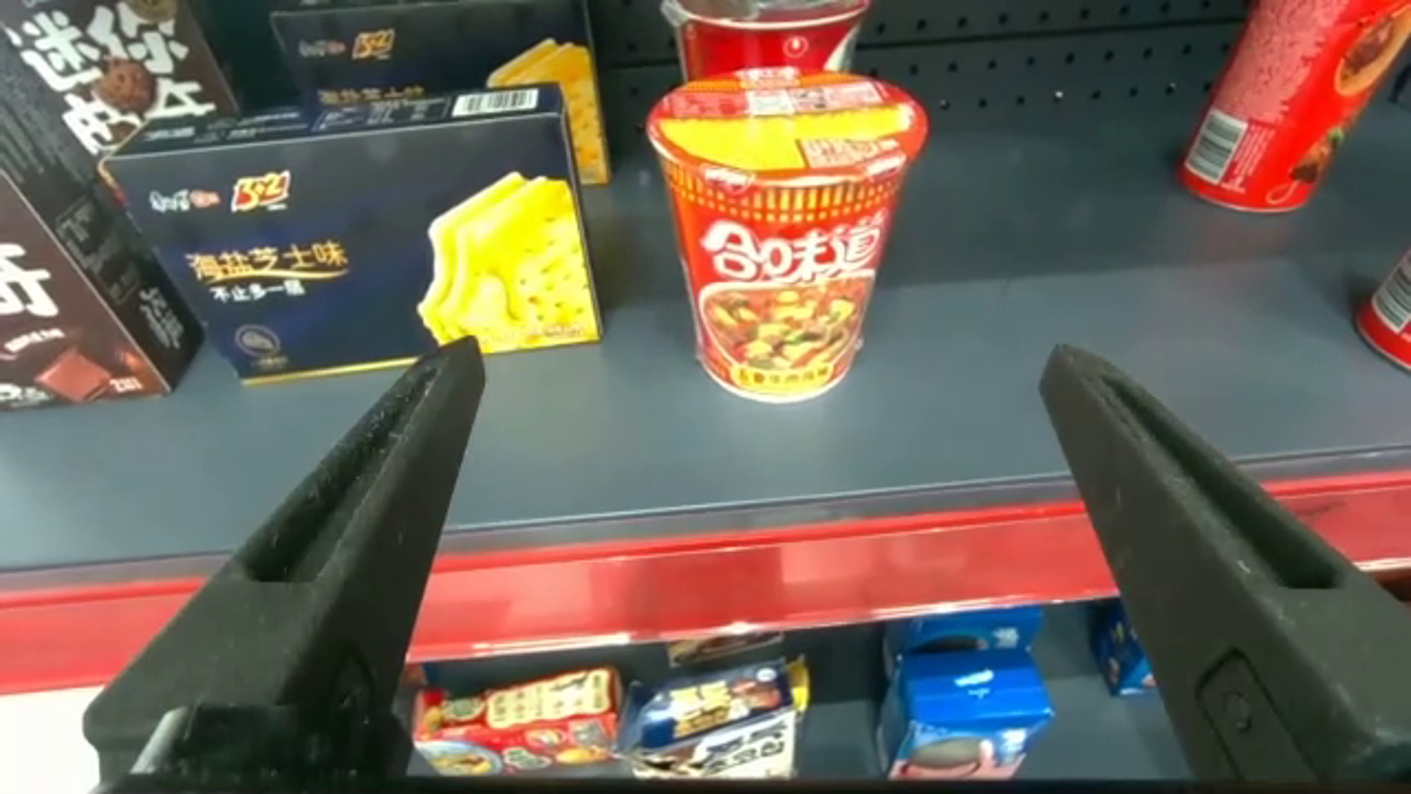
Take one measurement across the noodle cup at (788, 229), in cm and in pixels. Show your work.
Real size: about 12.7 cm
Edges: (788, 71), (788, 400)
Size in the image = 400 - 71 = 329 px
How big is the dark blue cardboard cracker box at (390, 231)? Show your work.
Real size: about 16.0 cm
Edges: (159, 258), (575, 211)
Size in the image = sqrt((575 - 159)^2 + (258 - 211)^2) = 419 px
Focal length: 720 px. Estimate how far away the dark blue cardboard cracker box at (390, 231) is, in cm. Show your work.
Depth = focal length * real size / size in the image = 720 * 16.0 / 419 = 27.5 cm
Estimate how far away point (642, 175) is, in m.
0.44
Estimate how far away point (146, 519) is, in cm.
26.6
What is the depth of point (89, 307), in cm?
28.2
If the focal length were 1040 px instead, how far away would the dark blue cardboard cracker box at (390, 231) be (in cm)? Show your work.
Depth = focal length * real size / size in the image = 1040 * 16.0 / 419 = 39.7 cm
